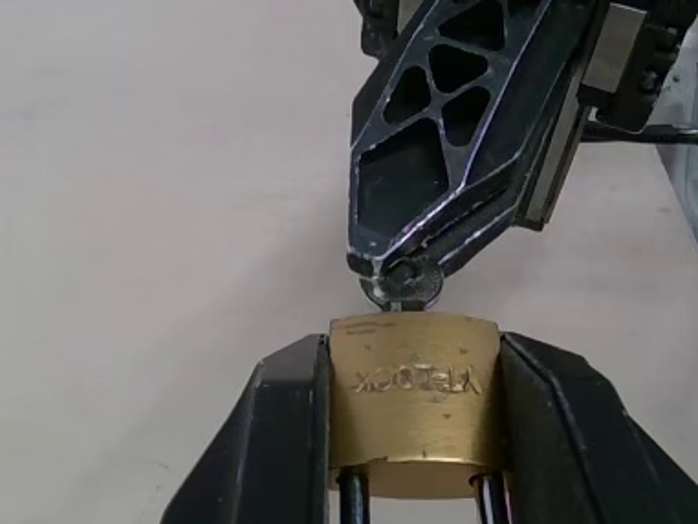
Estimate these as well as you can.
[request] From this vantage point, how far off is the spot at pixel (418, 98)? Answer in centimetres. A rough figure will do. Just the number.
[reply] 11
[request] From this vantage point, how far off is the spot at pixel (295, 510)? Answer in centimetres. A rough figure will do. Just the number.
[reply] 6
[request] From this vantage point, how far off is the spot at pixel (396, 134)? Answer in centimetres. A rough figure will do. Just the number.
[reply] 11
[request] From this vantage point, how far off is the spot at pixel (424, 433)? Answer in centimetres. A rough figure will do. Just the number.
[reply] 9
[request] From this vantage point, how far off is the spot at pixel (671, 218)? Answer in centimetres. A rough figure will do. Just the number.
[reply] 34
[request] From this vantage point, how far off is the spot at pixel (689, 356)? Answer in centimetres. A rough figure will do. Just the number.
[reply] 27
